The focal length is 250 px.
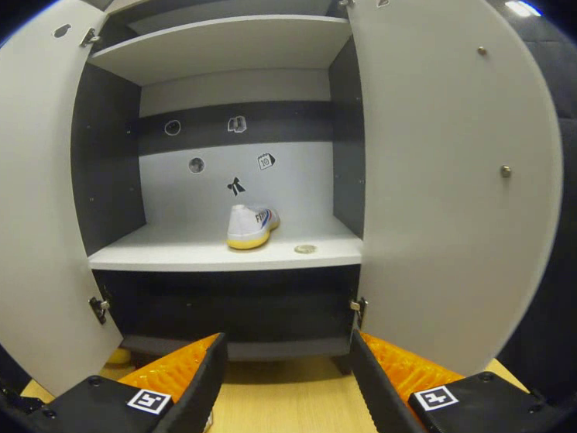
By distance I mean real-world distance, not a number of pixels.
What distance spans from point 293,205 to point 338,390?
49.3cm

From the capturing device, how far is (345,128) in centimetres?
44.8

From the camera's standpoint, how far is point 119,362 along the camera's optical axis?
337mm

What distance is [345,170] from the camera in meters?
0.48

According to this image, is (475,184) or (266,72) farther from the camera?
(266,72)

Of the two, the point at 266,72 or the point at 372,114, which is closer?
the point at 372,114

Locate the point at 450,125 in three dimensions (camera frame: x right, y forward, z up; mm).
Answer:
(141, 168, 93)

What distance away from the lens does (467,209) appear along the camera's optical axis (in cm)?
16.3

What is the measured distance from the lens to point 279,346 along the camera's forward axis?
383 millimetres

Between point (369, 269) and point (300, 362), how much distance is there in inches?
12.88

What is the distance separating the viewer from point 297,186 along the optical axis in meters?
0.59

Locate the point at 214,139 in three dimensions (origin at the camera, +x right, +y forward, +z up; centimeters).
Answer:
(-17.4, 54.0, 20.8)

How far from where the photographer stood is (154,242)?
433 millimetres

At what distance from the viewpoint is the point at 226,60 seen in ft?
1.43

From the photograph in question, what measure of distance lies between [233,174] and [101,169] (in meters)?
0.31

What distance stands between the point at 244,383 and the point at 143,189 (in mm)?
576

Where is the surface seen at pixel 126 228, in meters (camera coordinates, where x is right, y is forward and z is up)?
(-0.373, 0.480, -0.026)

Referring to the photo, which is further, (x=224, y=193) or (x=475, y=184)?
(x=224, y=193)

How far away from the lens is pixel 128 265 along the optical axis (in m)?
0.33

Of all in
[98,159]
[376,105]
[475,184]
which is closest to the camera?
[475,184]

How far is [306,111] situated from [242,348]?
59.0 centimetres

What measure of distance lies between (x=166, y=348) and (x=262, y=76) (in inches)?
27.79

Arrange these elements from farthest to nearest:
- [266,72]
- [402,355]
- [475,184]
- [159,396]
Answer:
[266,72], [475,184], [402,355], [159,396]
